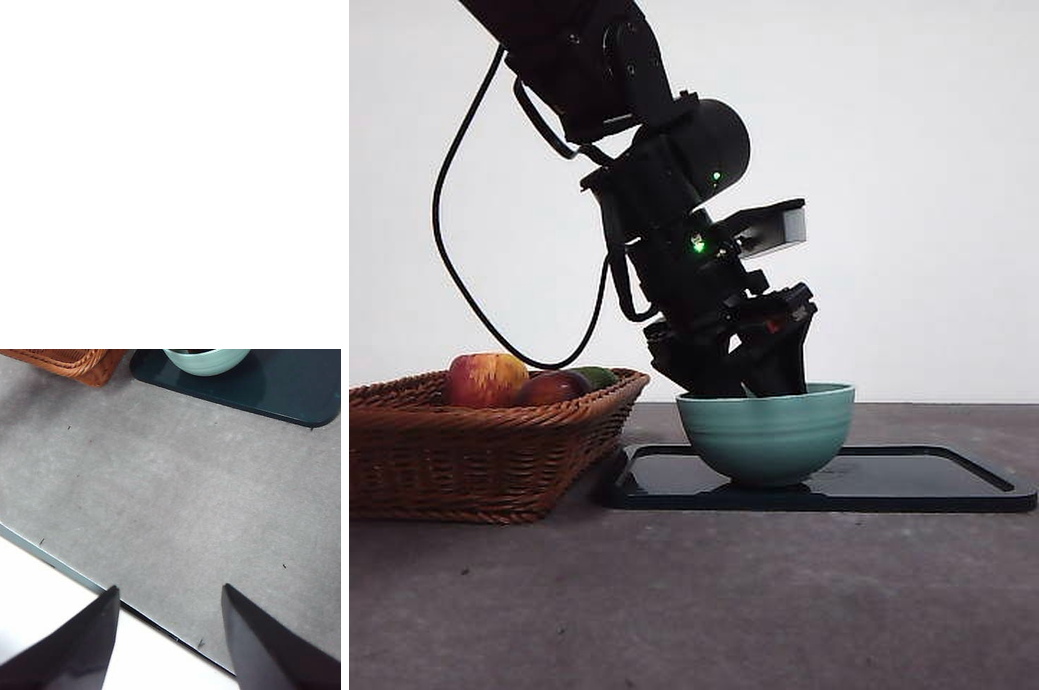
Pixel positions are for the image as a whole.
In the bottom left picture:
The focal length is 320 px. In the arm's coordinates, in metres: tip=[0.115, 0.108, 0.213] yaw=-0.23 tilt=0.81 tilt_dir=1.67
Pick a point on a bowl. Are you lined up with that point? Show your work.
Bowl: at (206, 360)
Going straight down, the gripper lands at: (235, 626)
Offset right in the image ≈ -0.003 m
Offset up in the image ≈ 0.253 m
Image right, in the arm's axes = (cos(yaw), sin(yaw)) = (cos(-0.23), sin(-0.23)) = (0.974, -0.228)
Image up, in the arm's axes = (-sin(yaw), cos(yaw)) = (0.228, 0.974)
Move = offset right * image right + offset up * image up = -0.003 * (0.974, -0.228) + 0.253 * (0.228, 0.974) = (0.055, 0.247) m
Goal = tip + move = (0.115, 0.108) + (0.055, 0.247) = (0.170, 0.355) m
Length of the move = sqrt(0.055^2 + 0.247^2) = 0.253 m
Lined up (within 0.02 m)? 0.253 >= 0.02, so no
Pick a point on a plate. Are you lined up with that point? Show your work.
Plate: at (291, 385)
Going straight down, the gripper lands at: (235, 626)
Offset right in the image ≈ 0.081 m
Offset up in the image ≈ 0.252 m
Image right, in the arm's axes = (cos(yaw), sin(yaw)) = (cos(-0.23), sin(-0.23)) = (0.974, -0.228)
Image up, in the arm's axes = (-sin(yaw), cos(yaw)) = (0.228, 0.974)
Move = offset right * image right + offset up * image up = 0.081 * (0.974, -0.228) + 0.252 * (0.228, 0.974) = (0.136, 0.227) m
Goal = tip + move = (0.115, 0.108) + (0.136, 0.227) = (0.251, 0.335) m
Length of the move = sqrt(0.136^2 + 0.227^2) = 0.265 m
Lined up (within 0.02 m)? 0.265 >= 0.02, so no
